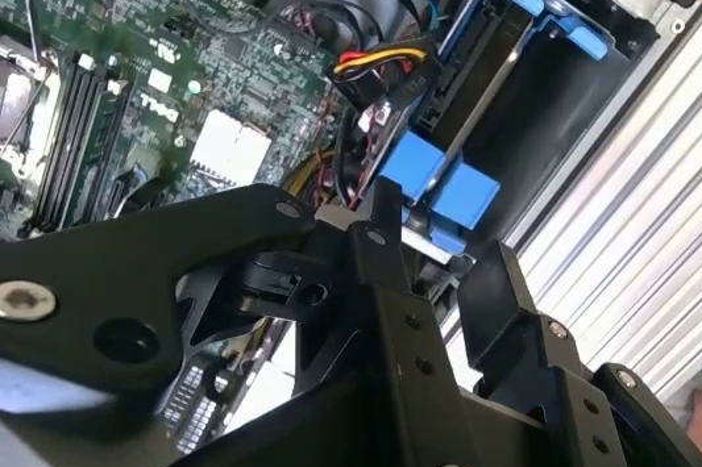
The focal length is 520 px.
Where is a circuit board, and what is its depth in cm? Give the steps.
Position in the image: (115, 20)
Edge pixels: (49, 88), (327, 88)
Span in the image = 327 - 49 = 278 px
Actual span ≈ 18.9 cm
Depth = focal length × actual span / span in the image = 520 × 18.9 / 278 = 35.4 cm
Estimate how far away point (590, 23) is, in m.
0.21
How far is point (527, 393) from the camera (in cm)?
10.4
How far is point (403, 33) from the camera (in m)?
0.34
